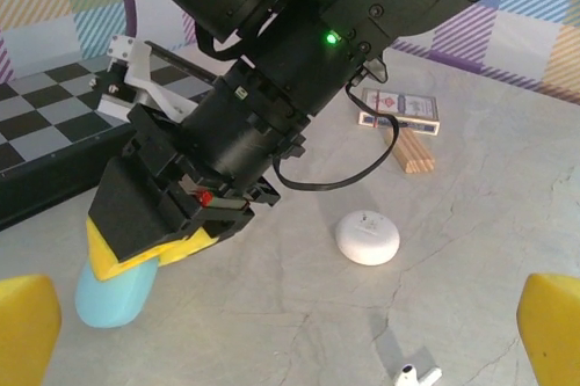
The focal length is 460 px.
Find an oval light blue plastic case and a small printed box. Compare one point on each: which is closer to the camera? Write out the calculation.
Oval light blue plastic case: at (107, 304), depth ~ 27.0 cm
Small printed box: at (415, 113), depth ~ 51.4 cm
Comparison: 27.0 < 51.4
Closer: oval light blue plastic case
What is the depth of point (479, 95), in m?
0.598
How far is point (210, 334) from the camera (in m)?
0.294
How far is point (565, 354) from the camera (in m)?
0.076
